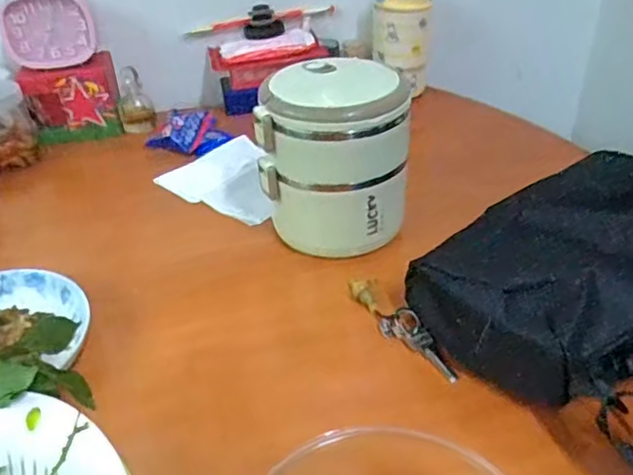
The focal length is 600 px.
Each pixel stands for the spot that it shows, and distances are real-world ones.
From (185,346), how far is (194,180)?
0.915 ft

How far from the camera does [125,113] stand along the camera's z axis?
2.897 feet

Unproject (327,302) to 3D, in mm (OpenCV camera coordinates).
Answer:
(11, 63, 578)

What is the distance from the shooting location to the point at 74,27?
841 mm

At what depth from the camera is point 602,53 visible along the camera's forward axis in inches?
42.52

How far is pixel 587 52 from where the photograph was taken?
110.5 cm

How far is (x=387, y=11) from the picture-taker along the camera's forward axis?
88.9cm

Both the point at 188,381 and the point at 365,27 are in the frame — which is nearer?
the point at 188,381

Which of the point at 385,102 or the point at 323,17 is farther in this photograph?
the point at 323,17

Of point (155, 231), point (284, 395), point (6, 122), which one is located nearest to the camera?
point (284, 395)

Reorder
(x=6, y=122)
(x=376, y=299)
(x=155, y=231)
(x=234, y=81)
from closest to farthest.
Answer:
(x=376, y=299)
(x=155, y=231)
(x=6, y=122)
(x=234, y=81)

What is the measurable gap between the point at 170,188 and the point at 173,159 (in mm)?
73

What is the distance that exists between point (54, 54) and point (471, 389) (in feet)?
2.395

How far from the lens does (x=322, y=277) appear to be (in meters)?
0.616

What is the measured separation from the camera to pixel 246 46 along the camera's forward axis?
2.963 feet

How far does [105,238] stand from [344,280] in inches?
11.31

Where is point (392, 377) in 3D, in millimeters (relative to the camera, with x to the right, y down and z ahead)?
(63, 115, 491)

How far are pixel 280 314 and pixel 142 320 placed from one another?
0.133m

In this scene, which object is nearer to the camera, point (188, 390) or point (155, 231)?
point (188, 390)

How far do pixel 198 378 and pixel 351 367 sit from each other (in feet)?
0.429

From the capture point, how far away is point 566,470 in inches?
16.39

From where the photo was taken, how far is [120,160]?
2.739 feet

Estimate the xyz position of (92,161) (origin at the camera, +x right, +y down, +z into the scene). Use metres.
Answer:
(-0.317, -0.108, 0.848)
